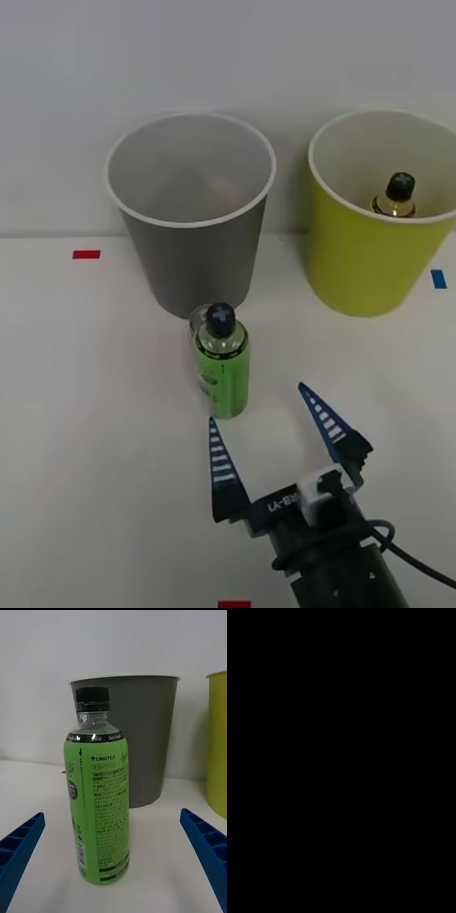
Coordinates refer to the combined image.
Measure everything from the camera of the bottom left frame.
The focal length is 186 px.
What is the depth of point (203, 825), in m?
0.13
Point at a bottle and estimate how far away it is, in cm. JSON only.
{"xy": [97, 799], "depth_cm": 16.9}
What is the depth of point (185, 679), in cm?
40.2
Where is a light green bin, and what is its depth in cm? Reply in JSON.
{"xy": [218, 743], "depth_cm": 29.0}
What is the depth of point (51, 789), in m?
0.44
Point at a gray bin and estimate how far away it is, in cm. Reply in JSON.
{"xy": [147, 738], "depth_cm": 30.7}
